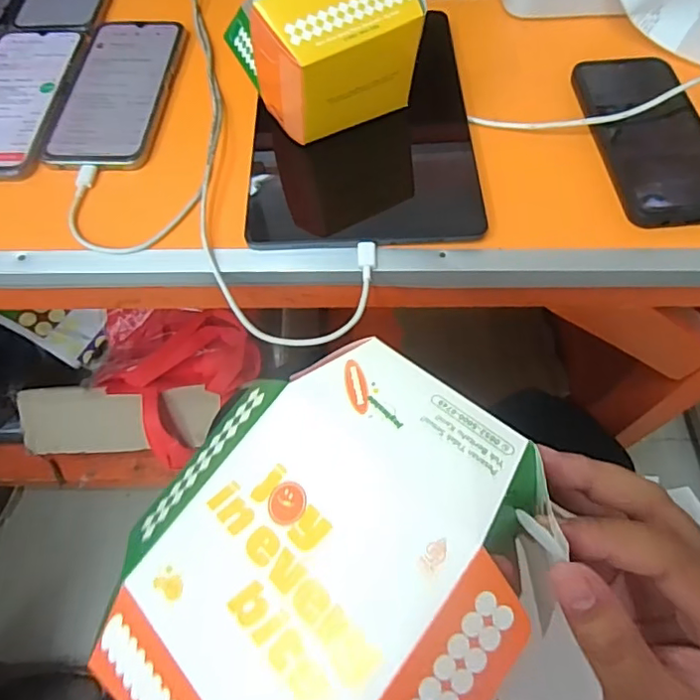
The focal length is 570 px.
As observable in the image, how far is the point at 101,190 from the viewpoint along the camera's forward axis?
41.2cm

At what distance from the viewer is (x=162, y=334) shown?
0.963 m

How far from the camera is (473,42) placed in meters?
0.470

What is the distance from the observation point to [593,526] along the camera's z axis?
0.742 ft

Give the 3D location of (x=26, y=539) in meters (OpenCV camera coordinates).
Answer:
(-0.631, 0.356, 1.198)

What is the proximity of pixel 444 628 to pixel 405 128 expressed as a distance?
0.359 meters

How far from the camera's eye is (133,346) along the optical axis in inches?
37.99

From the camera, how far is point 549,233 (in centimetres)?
38.6

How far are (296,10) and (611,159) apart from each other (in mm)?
248

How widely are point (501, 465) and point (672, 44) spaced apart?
434 millimetres

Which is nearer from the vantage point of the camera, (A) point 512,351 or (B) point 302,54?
(B) point 302,54

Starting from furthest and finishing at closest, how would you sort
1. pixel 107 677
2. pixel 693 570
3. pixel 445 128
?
pixel 445 128 → pixel 107 677 → pixel 693 570

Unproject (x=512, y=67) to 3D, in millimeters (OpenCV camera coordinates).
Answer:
(141, -246, 455)

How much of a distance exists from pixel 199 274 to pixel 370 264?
0.383 ft

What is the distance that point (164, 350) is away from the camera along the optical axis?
0.873 metres

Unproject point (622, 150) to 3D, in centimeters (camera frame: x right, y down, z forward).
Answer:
(20.1, -14.8, 39.4)

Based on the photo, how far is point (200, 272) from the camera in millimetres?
376

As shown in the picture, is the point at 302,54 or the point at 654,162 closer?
the point at 302,54

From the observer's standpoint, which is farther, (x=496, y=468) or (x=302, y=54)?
(x=302, y=54)

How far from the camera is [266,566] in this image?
0.795 feet

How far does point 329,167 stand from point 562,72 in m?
0.216

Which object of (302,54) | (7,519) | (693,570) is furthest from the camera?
(7,519)

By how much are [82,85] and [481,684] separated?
486 mm
